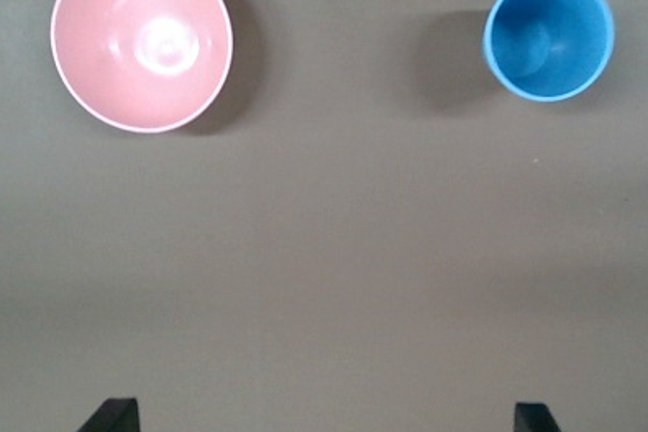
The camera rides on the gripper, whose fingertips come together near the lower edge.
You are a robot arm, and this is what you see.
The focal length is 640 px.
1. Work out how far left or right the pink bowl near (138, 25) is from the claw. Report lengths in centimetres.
Left by 17.5 centimetres.
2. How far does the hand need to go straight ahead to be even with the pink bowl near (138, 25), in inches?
14.4 inches.
